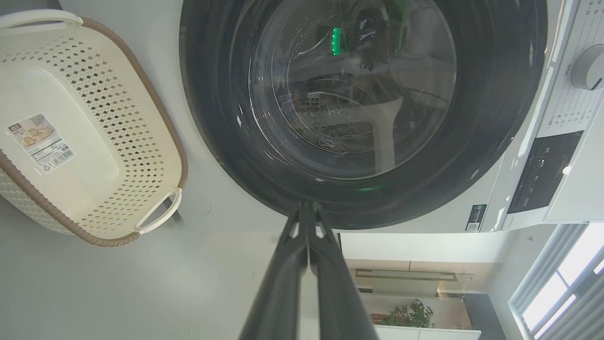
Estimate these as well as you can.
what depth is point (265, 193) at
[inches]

Its depth is about 16.9 in.

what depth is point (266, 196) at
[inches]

Its depth is about 16.9 in.

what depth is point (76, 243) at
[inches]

Its depth is about 16.9 in.

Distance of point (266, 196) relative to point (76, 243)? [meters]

Roughly 0.388 m in a straight line.

